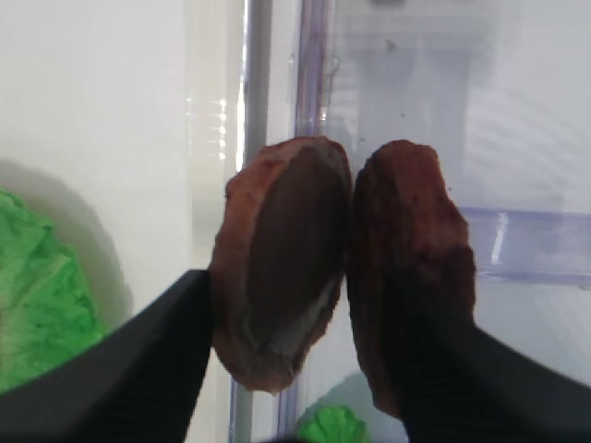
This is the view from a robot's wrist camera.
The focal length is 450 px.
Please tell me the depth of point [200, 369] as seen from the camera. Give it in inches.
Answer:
Roughly 4.3 in.
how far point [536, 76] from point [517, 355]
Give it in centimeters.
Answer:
approx 15.3 cm
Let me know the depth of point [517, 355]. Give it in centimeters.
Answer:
Somewhere near 7.8 cm.
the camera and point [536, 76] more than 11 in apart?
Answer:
nope
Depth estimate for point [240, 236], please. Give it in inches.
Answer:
Depth: 4.6 in.
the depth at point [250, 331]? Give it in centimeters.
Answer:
12.0 cm.
